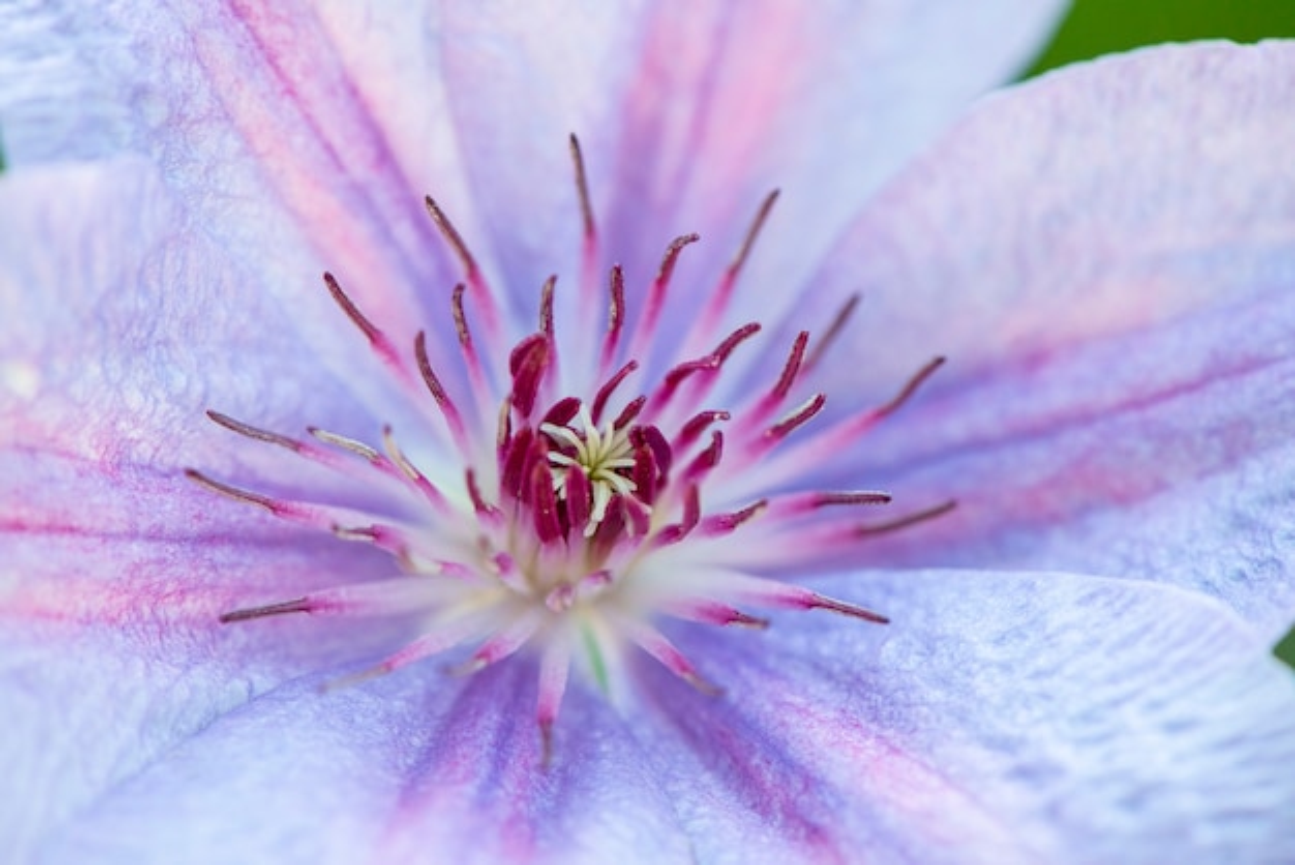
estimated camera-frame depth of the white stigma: 6 in.
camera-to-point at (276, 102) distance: 6 in.
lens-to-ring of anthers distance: 6 in.
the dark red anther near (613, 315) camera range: 6 in.
